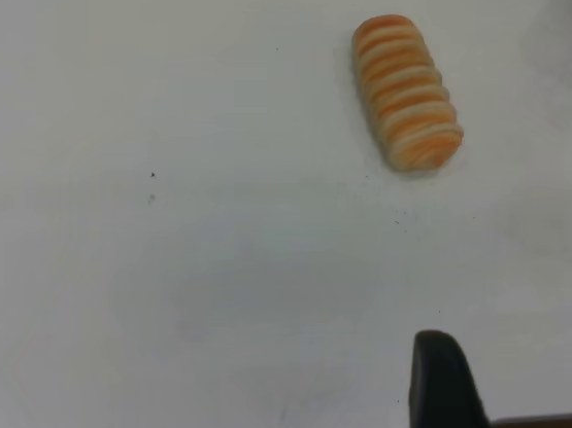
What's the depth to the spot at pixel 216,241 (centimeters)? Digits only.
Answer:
47.7
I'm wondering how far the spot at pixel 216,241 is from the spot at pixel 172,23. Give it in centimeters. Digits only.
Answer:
22.5
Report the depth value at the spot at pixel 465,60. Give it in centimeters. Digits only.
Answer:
56.0
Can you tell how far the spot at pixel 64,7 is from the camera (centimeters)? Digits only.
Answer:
59.1
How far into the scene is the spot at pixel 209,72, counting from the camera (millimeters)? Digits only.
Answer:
555
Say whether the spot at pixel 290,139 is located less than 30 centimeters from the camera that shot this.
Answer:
nope
